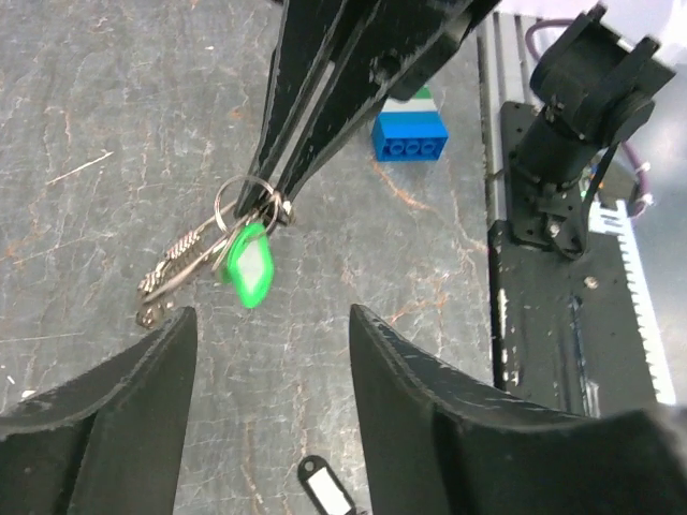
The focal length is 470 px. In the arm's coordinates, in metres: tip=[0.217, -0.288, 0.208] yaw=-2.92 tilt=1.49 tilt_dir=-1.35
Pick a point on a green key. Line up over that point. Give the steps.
Green key: pixel (249, 262)
Going straight down, the gripper lands at: (273, 453)
Error right in the picture ≈ -0.009 m
Error up in the picture ≈ 0.026 m
Picture right, in the arm's axes = (cos(yaw), sin(yaw)) = (cos(-2.92), sin(-2.92)) = (-0.976, -0.220)
Picture up, in the arm's axes = (-sin(yaw), cos(yaw)) = (0.220, -0.976)
Move = error right × picture right + error up × picture up = -0.009 × (-0.976, -0.220) + 0.026 × (0.220, -0.976) = (0.015, -0.023) m
Target = tip + move = (0.217, -0.288) + (0.015, -0.023) = (0.232, -0.311) m
Distance to move = √(0.015² + (-0.023)²) = 0.027 m
Lined up already (within 0.02 m)? 0.027 ≥ 0.02, so no
